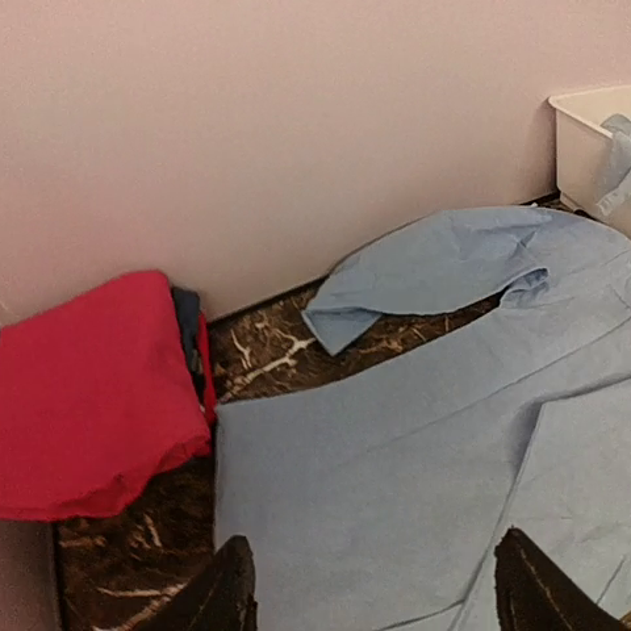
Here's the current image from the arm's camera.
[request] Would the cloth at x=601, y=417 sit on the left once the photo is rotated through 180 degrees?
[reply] yes
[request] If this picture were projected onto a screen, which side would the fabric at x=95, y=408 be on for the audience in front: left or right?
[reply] left
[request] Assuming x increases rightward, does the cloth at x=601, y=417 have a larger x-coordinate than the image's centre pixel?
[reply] yes
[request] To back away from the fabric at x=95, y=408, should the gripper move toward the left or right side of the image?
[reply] right
